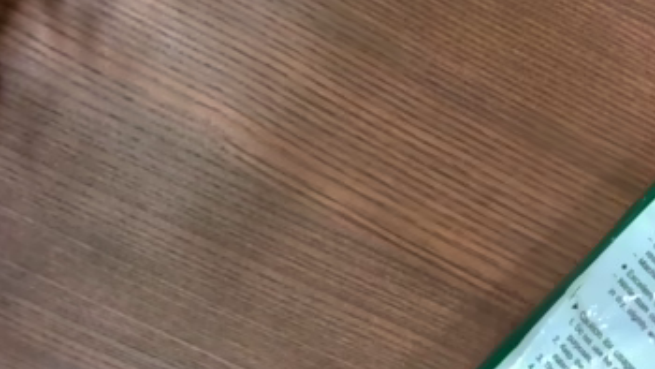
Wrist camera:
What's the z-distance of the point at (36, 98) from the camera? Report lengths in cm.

Approximately 20.5cm

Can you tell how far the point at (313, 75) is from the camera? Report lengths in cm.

Approximately 19.6cm

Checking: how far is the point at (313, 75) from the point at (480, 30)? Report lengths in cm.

Approximately 5.5cm

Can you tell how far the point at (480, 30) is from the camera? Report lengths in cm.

Approximately 19.2cm

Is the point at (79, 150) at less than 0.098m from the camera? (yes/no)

No

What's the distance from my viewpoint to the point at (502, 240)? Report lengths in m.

Approximately 0.186m

